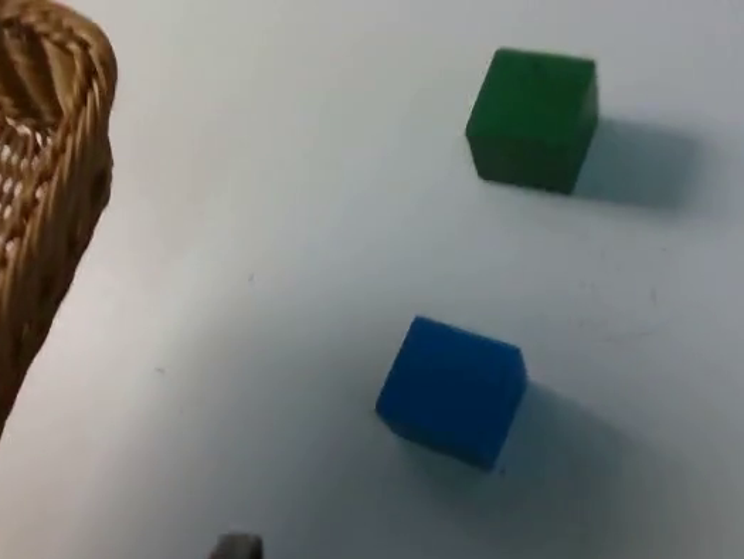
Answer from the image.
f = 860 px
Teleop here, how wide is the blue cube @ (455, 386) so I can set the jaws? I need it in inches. That'd be about 2.3 inches.
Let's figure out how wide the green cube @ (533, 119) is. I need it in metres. 0.065 metres wide.
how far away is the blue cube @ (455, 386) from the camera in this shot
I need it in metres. 0.381 metres, roughly.
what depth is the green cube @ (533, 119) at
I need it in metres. Its depth is about 0.418 metres.
